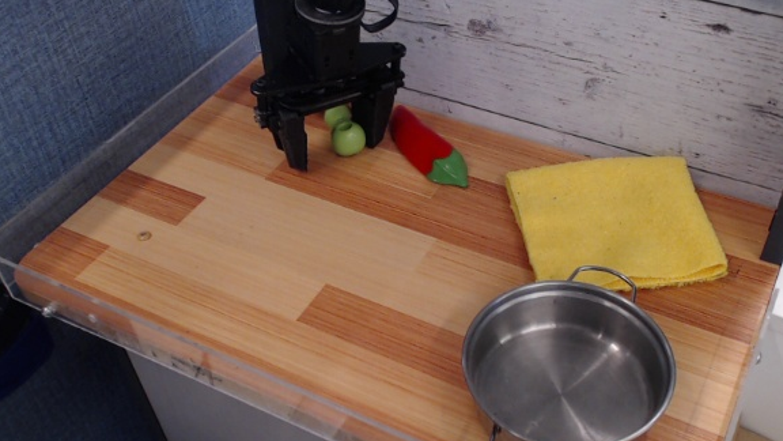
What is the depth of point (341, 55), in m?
0.488
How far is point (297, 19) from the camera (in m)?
0.488
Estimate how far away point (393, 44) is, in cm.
52.6
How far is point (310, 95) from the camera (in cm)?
51.3
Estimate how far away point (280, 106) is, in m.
0.497
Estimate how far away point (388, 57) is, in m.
0.516
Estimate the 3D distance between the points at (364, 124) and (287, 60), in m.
0.075
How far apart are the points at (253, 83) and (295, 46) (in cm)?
3.9
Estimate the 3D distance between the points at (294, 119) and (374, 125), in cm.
6.4
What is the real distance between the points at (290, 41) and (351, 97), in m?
0.051
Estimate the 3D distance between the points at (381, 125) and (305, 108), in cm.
5.8
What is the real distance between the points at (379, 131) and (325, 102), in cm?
4.8
